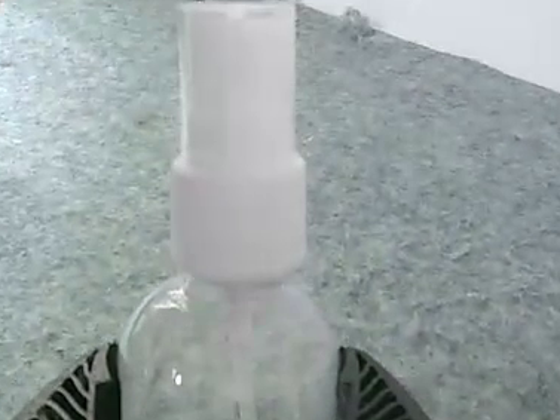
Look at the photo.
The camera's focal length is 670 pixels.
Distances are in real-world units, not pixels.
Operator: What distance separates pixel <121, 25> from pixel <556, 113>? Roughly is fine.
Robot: Roughly 13 in
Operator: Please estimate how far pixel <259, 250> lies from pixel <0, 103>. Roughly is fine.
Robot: Roughly 16 in
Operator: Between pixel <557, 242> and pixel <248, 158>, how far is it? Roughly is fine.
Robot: Roughly 11 in
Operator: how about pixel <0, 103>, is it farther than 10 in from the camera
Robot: Yes
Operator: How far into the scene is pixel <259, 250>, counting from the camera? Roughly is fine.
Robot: Roughly 4 in
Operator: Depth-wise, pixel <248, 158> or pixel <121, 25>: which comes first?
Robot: Pixel <248, 158>
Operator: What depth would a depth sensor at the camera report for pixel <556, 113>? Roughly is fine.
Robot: Roughly 17 in
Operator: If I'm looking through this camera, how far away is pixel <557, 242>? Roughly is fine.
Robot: Roughly 13 in
